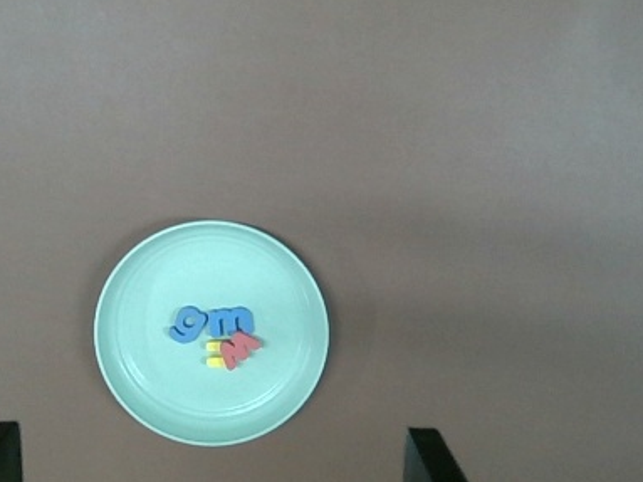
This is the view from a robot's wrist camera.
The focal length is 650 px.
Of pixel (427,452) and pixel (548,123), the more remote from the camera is pixel (548,123).
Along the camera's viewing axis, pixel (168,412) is 573 mm out.
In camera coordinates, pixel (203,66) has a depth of 536 mm.
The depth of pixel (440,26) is 554 mm.
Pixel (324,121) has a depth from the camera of 556 mm.
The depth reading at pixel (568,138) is 584 mm.
